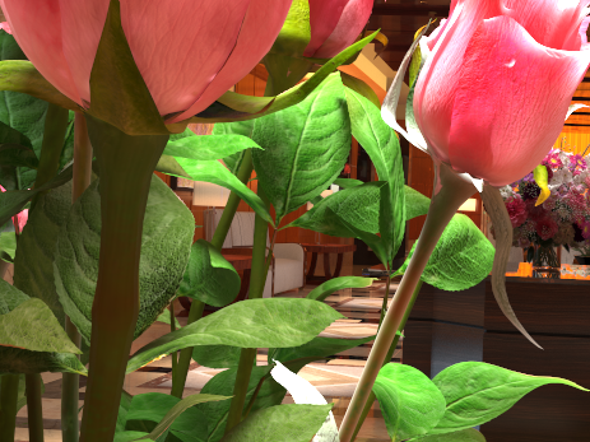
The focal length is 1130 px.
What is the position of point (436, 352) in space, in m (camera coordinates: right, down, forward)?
(0.67, 0.62, 5.31)

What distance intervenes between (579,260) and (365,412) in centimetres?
1100

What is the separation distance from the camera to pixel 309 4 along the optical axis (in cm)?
39

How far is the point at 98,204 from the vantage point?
0.94 ft

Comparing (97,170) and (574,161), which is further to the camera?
(574,161)

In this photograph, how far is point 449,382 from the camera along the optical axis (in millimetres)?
381

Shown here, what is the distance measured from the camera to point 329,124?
0.38m

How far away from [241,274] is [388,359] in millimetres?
10780

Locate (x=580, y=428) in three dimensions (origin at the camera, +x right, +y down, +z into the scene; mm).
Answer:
(1236, 904, 4805)

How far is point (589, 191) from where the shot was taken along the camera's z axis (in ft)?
17.5

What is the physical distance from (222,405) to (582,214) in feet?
16.8

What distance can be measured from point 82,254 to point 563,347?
473 centimetres

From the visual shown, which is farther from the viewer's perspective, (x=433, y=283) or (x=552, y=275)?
(x=552, y=275)

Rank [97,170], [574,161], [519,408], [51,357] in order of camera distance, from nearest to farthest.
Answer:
1. [51,357]
2. [97,170]
3. [519,408]
4. [574,161]

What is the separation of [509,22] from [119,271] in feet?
0.40

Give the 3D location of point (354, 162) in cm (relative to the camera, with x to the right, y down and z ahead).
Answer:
(118, -115, 2209)

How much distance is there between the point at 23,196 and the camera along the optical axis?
0.30 m

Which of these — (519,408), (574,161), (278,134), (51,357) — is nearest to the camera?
(51,357)

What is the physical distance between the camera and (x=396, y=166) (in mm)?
375

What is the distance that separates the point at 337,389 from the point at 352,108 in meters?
6.01

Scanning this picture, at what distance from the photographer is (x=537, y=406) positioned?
4.84m

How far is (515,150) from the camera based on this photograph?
0.28 m

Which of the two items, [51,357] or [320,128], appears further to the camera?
[320,128]
